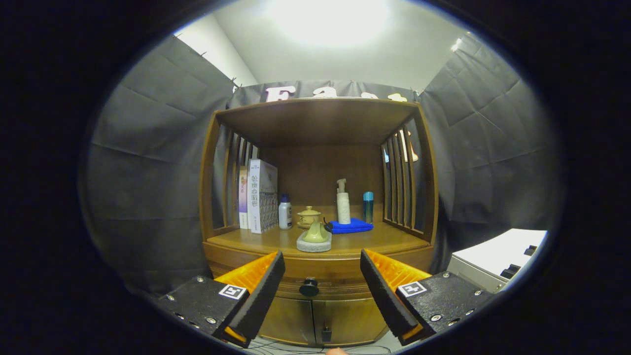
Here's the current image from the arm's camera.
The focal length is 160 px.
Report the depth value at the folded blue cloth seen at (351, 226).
436 mm

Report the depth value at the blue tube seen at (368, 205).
502 mm

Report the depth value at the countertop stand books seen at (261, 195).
418 mm

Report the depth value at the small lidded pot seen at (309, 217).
478 mm

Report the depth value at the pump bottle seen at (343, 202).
516 mm

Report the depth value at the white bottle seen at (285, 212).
466 mm

